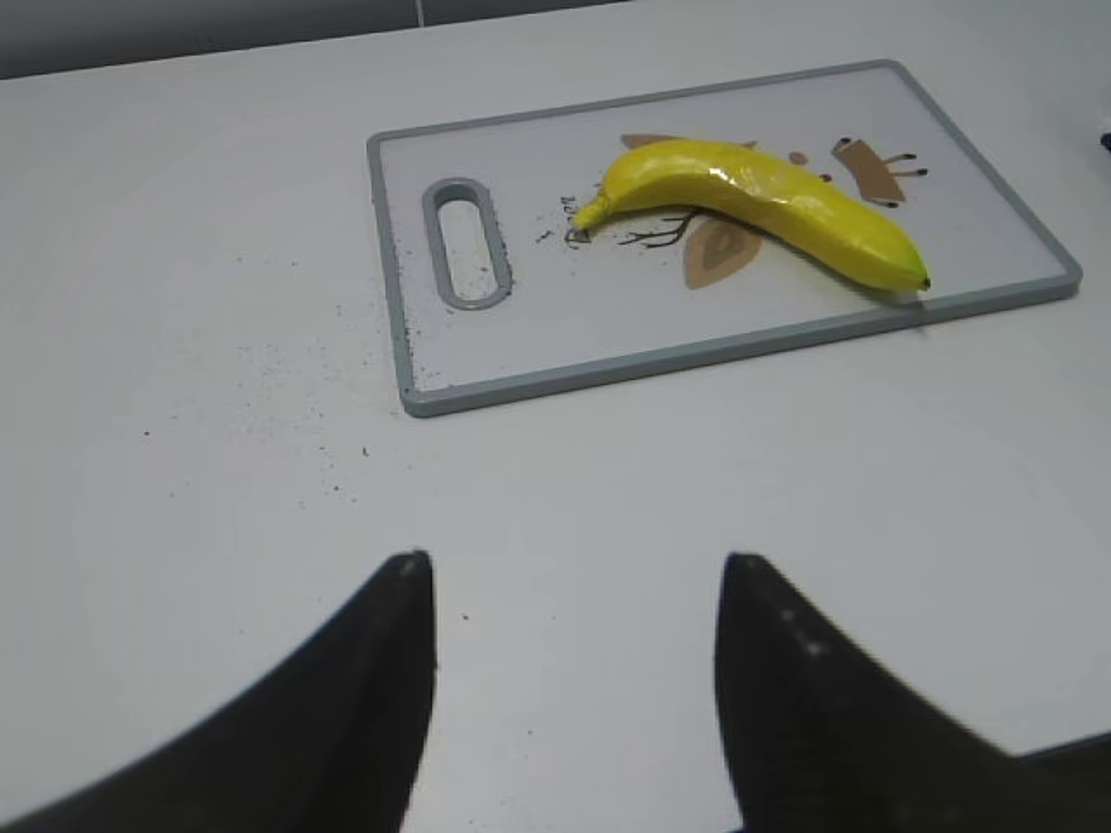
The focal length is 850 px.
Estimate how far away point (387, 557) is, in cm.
35.4
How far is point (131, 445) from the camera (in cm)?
39.4
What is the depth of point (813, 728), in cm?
8.1
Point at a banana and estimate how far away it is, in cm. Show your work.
Position in the image: (735, 181)
Endpoints: (605, 177), (906, 236)
Size in pixels = sqrt((906 - 605)^2 + (236 - 177)^2) = 307 px
Physical size ≈ 15.6 cm
Depth = focal length * physical size / size in pixels = 850 * 15.6 / 307 = 43.2 cm
